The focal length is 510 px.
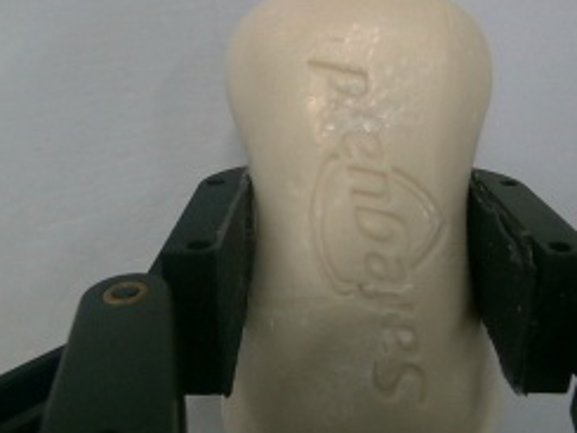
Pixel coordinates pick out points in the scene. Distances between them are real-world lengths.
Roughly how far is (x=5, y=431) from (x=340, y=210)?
5.2 cm

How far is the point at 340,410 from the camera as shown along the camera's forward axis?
0.076 m

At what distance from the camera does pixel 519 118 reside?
0.408 ft

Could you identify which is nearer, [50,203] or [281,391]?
[281,391]

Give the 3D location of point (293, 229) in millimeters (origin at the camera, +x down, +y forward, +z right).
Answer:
(2, 80, 1)

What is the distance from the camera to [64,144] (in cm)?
12.5

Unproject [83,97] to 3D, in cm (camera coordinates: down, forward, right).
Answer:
(-2.8, 12.6, -4.9)

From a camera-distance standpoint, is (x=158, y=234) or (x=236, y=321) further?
(x=158, y=234)

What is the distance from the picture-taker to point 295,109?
0.081m

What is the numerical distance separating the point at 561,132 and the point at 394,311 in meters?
0.080

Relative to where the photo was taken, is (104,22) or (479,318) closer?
(479,318)

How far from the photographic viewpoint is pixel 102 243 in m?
0.122

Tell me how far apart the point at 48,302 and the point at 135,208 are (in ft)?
0.095

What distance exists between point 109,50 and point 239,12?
33mm

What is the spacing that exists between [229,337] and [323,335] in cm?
1.4

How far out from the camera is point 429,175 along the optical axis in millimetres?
79

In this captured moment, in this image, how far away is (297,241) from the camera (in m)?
0.079

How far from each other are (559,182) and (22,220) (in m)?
0.129

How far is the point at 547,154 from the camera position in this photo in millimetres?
123

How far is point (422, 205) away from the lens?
3.07 inches

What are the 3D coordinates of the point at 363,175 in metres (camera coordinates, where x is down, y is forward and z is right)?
(-0.006, 0.078, 0.012)
